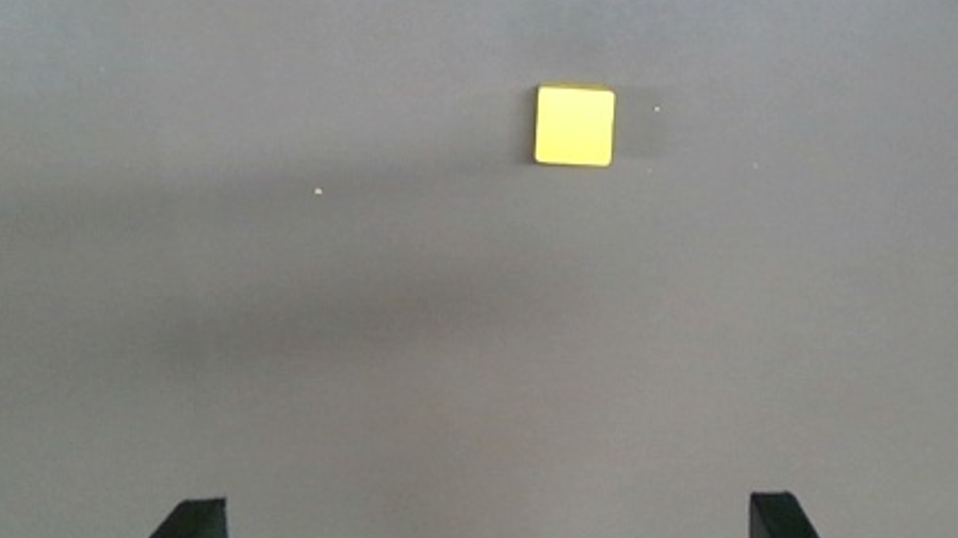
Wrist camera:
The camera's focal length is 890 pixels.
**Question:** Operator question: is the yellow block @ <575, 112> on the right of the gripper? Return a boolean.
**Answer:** true

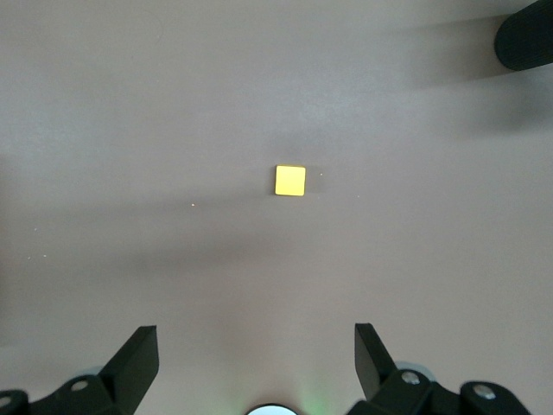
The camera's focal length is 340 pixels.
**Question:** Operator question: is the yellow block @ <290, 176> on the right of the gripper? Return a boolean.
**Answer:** true

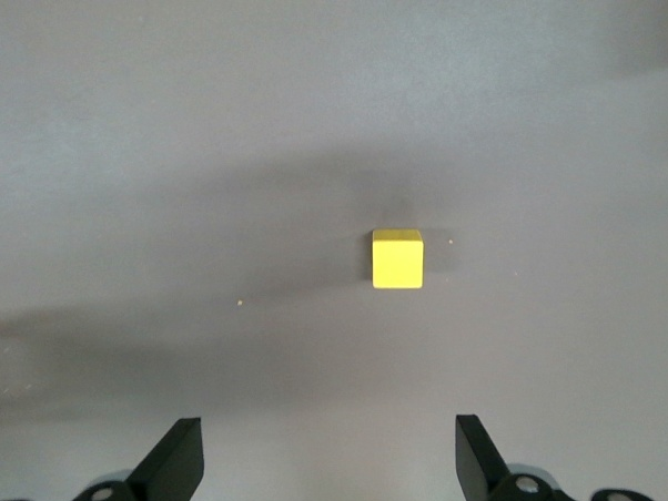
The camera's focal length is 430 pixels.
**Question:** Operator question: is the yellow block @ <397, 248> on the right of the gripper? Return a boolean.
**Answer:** true

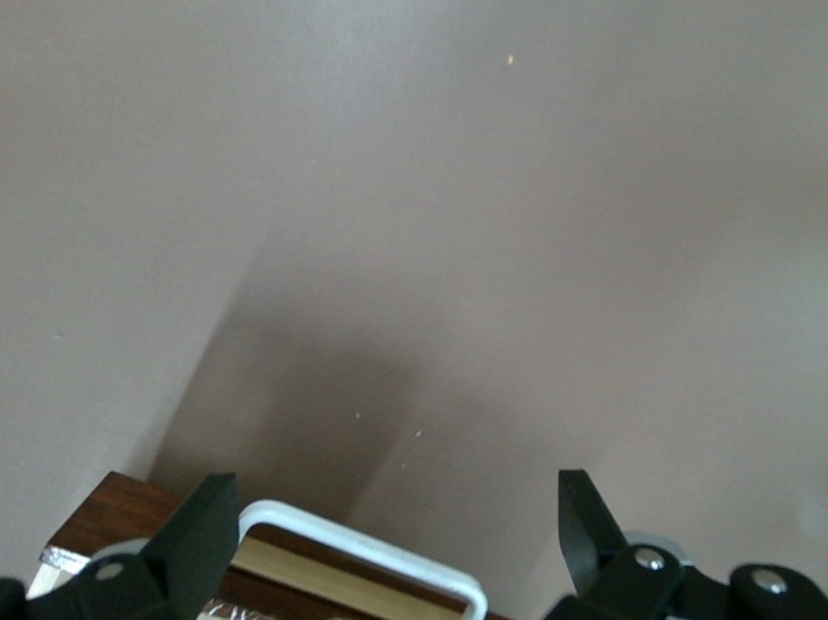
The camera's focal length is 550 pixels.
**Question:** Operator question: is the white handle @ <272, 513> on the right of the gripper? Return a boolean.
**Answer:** false

